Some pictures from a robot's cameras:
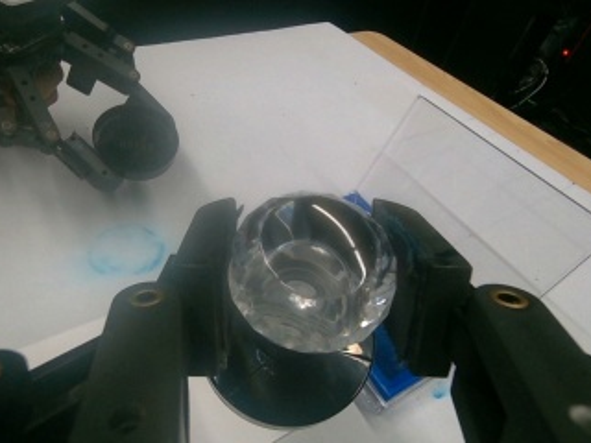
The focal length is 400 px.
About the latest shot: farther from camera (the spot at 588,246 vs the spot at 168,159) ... the spot at 168,159
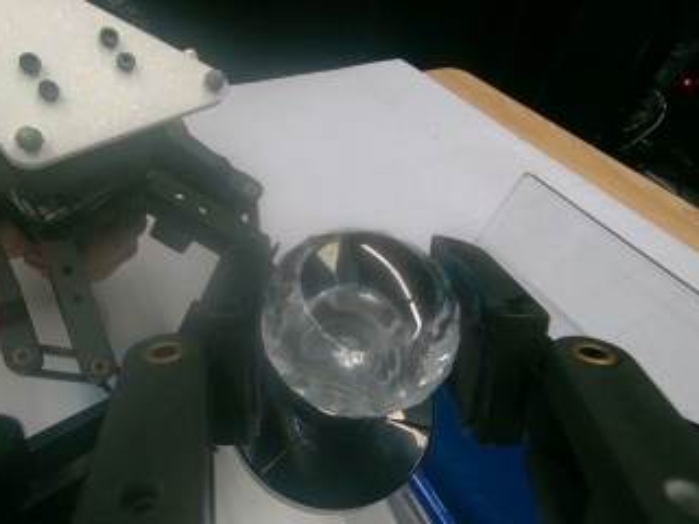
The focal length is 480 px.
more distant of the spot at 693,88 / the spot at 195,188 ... the spot at 693,88
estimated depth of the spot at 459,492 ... 204 mm
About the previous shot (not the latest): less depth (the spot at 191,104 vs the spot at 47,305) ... the spot at 47,305
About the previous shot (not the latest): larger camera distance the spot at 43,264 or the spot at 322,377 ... the spot at 43,264
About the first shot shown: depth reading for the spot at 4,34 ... 216 mm
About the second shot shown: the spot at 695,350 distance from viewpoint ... 203 mm
